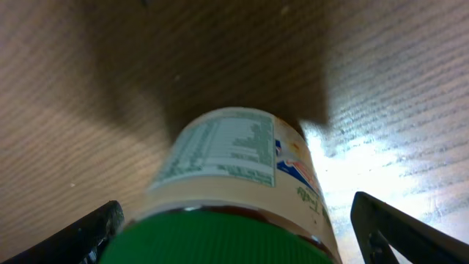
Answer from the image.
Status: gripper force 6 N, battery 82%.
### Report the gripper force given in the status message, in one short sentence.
The gripper force is 6 N.

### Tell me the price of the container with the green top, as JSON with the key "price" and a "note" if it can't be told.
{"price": null, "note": "The photo doesn't show what the container cost, so I can't tell."}

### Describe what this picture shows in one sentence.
A close-up view shows a container with a green lid and a pale label on a brown wood-grain surface, with dark gripper fingers at the lower left and right edges.

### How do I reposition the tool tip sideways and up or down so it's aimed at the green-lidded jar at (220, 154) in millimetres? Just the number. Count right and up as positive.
-3, 36

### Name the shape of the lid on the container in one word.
Round

